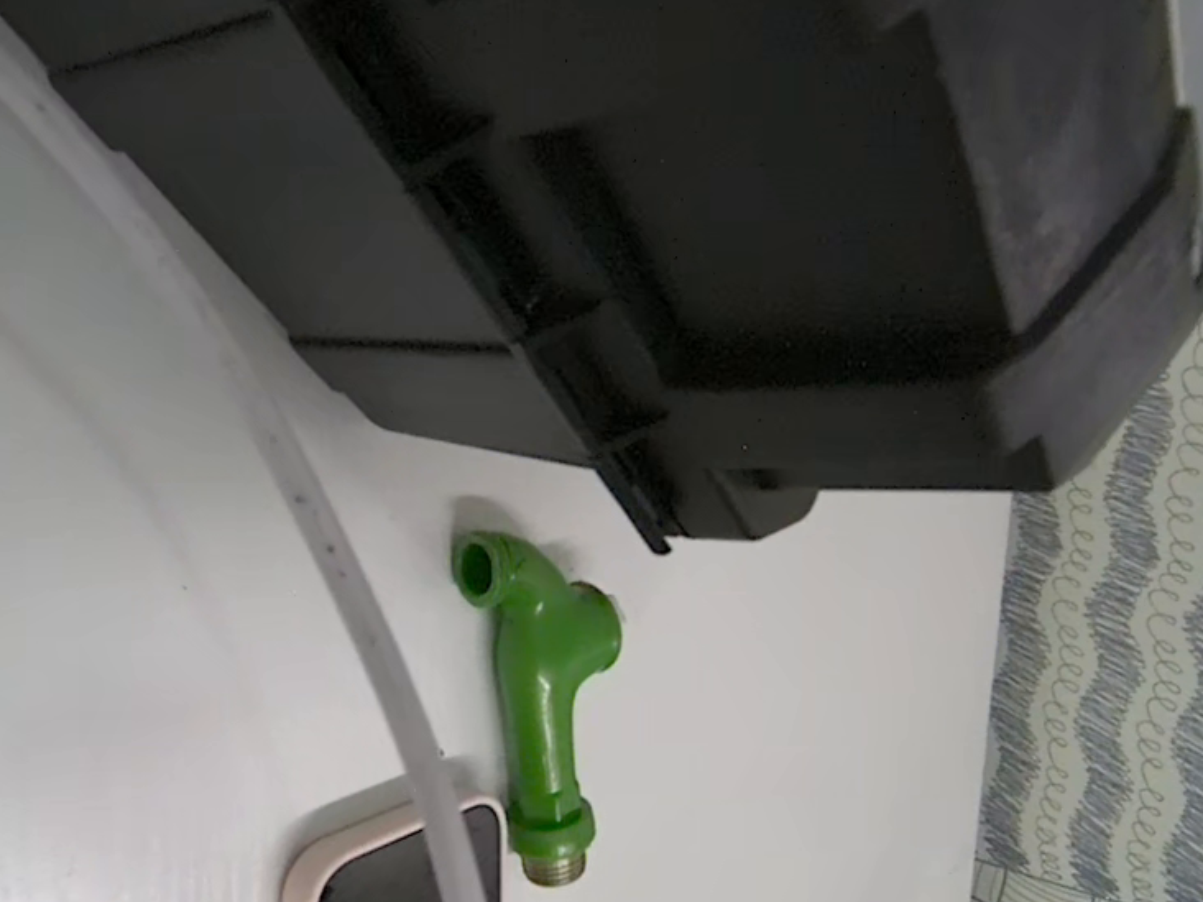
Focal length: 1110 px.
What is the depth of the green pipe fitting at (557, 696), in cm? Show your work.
Real size ≈ 9.2 cm
Edges: (525, 539), (589, 848)
Size in pixels = √((589 − 525)² + (848 − 539)²) = 316 px
Depth = focal length × real size ÷ size in pixels = 1110 × 9.2 ÷ 316 = 32.3 cm
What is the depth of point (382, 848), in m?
0.293
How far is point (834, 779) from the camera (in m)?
0.522
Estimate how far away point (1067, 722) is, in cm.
71.1
